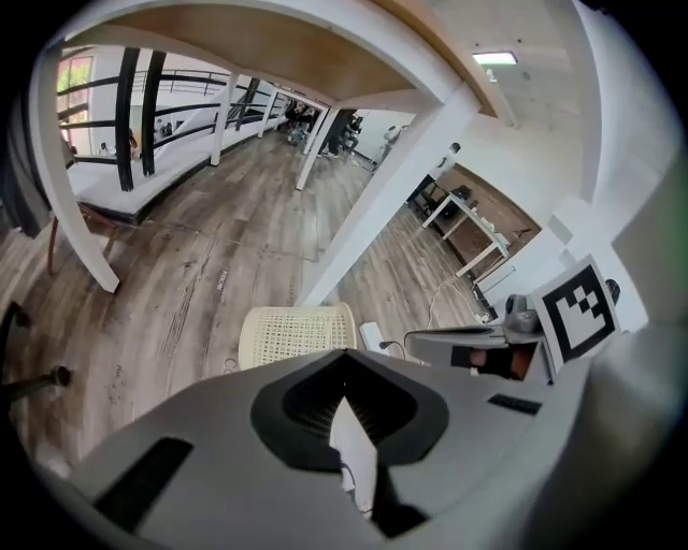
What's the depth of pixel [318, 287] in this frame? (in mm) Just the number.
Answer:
401
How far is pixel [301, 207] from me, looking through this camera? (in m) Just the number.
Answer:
1.081
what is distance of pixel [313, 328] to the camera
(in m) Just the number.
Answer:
0.361
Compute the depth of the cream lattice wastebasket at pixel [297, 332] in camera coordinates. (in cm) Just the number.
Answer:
34.8
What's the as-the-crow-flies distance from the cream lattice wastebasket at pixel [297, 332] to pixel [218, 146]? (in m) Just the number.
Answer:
1.367
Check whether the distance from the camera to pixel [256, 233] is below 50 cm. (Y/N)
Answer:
N.
